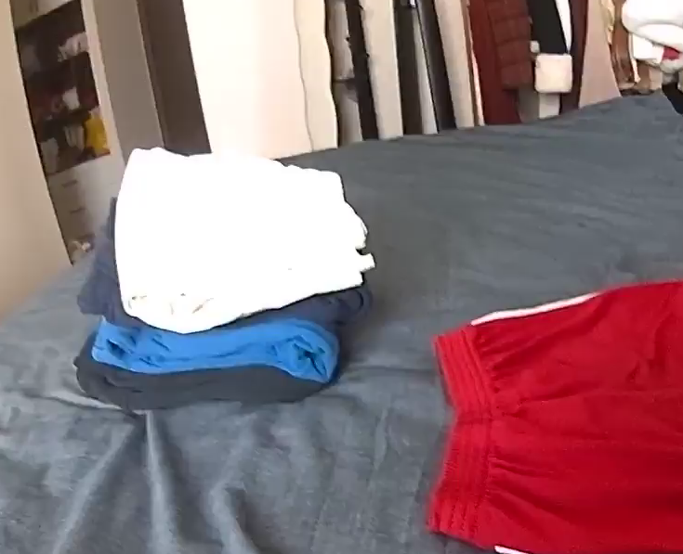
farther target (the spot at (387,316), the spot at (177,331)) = spot at (387,316)
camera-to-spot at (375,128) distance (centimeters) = 207.5
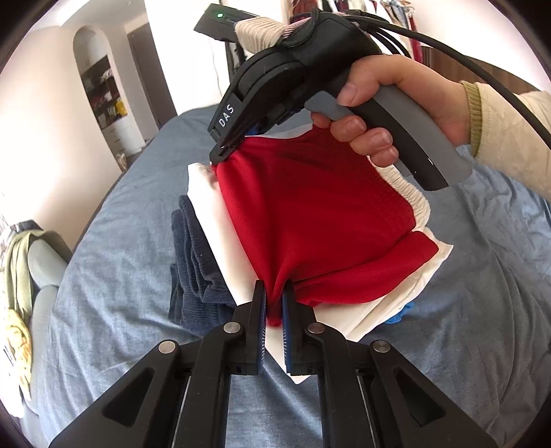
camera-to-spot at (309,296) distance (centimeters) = 11.5
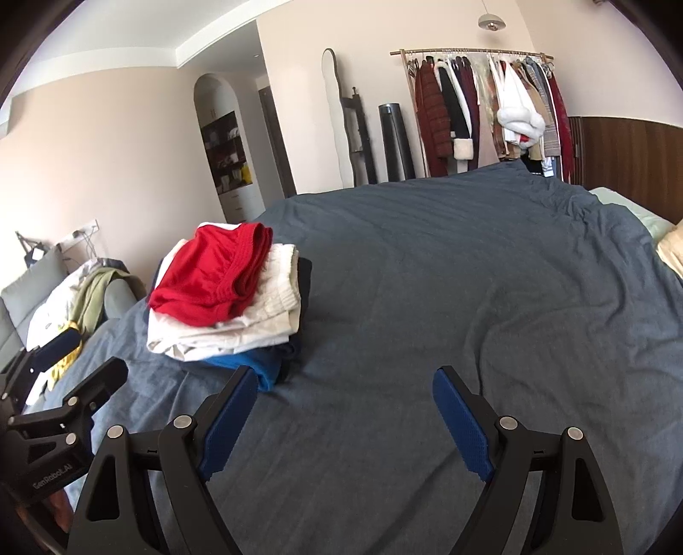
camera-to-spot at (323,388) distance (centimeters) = 32.2
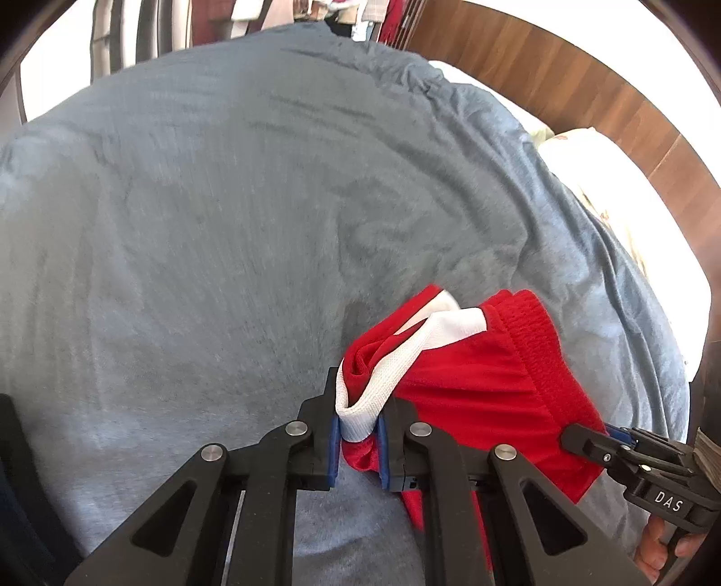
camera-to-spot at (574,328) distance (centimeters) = 24.3
